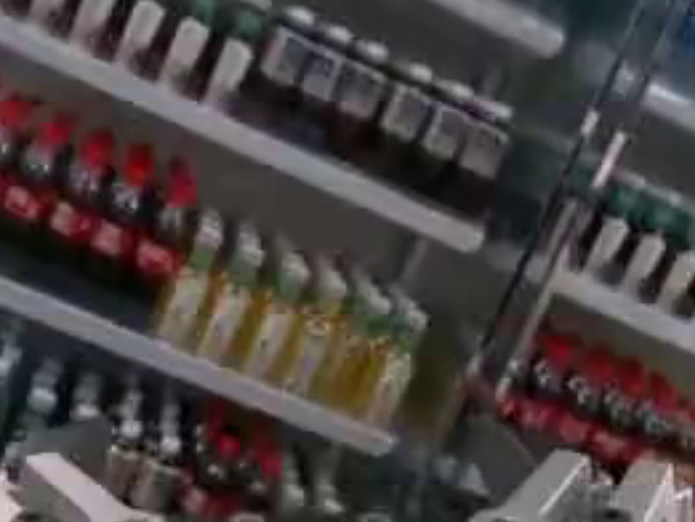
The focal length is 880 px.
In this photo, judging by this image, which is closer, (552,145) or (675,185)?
(552,145)

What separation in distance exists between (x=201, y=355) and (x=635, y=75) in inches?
30.35

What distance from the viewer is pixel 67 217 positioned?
50.40 inches

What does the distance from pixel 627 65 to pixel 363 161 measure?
1.372 feet

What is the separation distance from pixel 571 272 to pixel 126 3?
2.738 ft

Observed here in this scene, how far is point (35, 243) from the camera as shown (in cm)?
131.1

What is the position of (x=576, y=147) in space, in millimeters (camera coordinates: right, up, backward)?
(327, 166, -1319)

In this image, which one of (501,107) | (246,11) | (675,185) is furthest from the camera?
(675,185)

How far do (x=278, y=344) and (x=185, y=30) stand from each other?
19.99 inches

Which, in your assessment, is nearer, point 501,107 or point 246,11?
point 246,11

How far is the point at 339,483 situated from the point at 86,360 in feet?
1.615

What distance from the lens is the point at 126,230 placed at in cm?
131.2

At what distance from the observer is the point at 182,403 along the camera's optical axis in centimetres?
153.2

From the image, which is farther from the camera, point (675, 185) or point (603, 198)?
point (675, 185)

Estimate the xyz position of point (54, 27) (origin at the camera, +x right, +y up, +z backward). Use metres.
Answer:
(-0.444, 0.352, -1.271)

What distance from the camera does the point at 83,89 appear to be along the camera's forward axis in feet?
5.000

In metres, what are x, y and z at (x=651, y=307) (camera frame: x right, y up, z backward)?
(0.502, -0.076, -1.551)

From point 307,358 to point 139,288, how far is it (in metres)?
0.287

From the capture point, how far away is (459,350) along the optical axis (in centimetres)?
140.8

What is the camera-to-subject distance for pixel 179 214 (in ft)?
4.404

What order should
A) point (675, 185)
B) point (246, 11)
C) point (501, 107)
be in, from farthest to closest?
point (675, 185) > point (501, 107) > point (246, 11)

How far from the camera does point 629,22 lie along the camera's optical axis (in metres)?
1.328

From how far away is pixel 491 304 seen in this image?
136.5 centimetres
